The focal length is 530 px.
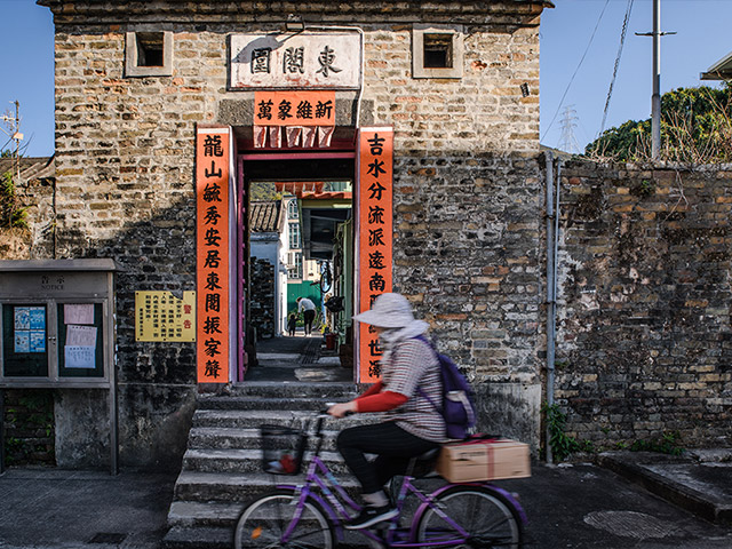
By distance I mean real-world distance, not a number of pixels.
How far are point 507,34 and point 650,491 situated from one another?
207 inches

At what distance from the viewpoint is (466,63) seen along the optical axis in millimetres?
6301

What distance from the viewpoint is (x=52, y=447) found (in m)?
6.10

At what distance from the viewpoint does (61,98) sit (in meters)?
6.25

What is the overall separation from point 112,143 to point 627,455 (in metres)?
6.95

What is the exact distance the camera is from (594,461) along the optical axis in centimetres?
620

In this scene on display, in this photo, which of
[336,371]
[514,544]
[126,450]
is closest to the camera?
[514,544]

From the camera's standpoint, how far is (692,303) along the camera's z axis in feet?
20.7

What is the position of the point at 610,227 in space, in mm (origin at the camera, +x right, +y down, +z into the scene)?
(2907, -565, 6316)

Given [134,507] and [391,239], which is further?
[391,239]

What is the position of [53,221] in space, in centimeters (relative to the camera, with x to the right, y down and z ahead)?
(-374, -64, 635)

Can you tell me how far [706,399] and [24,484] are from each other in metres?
7.64

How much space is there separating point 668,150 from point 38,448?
8563 mm

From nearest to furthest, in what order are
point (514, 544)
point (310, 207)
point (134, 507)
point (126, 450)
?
1. point (514, 544)
2. point (134, 507)
3. point (126, 450)
4. point (310, 207)

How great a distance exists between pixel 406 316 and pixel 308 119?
361 cm

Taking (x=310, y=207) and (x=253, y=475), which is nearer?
(x=253, y=475)

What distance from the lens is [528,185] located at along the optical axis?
627 cm

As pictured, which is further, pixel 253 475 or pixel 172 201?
pixel 172 201

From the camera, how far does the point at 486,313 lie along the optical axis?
620 cm

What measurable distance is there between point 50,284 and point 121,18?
3194mm

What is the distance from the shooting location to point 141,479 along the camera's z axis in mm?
5746

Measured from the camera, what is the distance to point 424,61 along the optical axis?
6516 millimetres

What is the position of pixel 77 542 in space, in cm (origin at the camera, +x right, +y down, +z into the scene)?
(-229, 213, 421)
